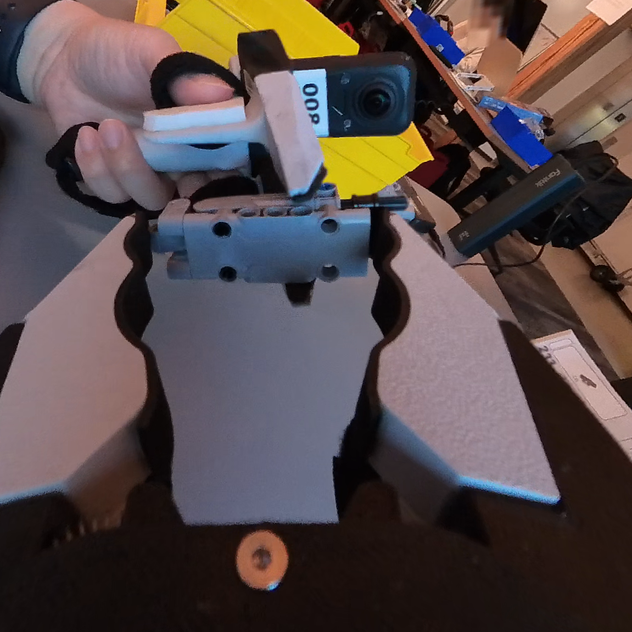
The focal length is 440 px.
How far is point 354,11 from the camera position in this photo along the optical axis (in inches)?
139.41

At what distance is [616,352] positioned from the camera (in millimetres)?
4910

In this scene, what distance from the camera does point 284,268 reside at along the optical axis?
0.133m

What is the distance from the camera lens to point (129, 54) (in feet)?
0.577

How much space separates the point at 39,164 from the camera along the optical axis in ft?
0.759

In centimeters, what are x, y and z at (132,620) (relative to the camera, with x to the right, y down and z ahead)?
(-2.0, 3.1, 4.9)

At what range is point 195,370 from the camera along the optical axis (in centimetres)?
24.6

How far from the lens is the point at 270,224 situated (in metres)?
0.124

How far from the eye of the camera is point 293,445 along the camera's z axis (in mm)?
271

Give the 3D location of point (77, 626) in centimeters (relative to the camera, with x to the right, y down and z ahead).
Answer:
(-2.5, 3.1, 4.8)

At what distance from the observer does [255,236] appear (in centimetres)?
12.6

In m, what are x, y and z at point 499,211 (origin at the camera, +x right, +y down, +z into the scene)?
(0.257, -0.159, 0.650)
